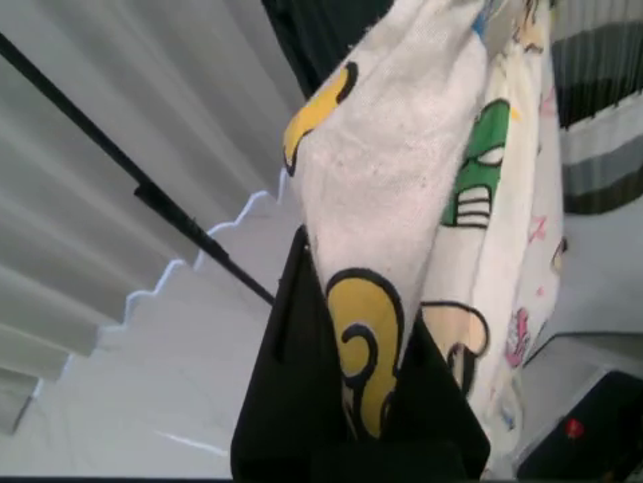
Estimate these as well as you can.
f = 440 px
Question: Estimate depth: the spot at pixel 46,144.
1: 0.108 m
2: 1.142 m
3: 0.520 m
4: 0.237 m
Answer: 2: 1.142 m

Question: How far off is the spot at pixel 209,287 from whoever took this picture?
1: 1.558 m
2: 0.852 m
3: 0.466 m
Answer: 1: 1.558 m

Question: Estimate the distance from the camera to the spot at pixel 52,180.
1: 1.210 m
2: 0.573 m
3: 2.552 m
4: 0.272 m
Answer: 1: 1.210 m

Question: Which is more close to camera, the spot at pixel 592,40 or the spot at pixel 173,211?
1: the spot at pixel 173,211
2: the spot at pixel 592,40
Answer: 1: the spot at pixel 173,211

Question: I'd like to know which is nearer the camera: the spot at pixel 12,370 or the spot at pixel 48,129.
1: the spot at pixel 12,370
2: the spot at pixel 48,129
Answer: 2: the spot at pixel 48,129

